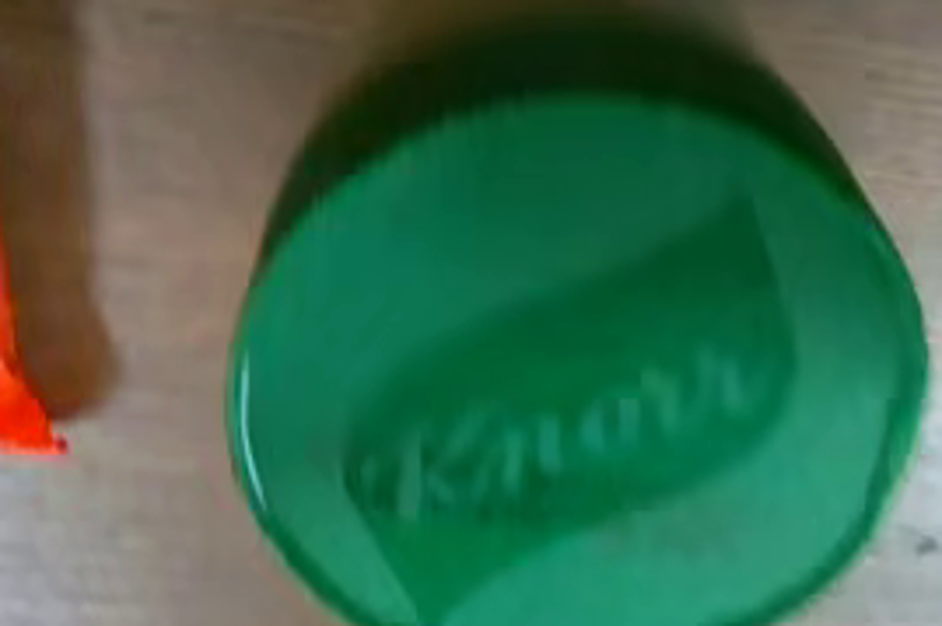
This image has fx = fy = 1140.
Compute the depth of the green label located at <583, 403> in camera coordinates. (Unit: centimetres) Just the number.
10.6
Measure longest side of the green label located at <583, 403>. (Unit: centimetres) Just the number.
4.5
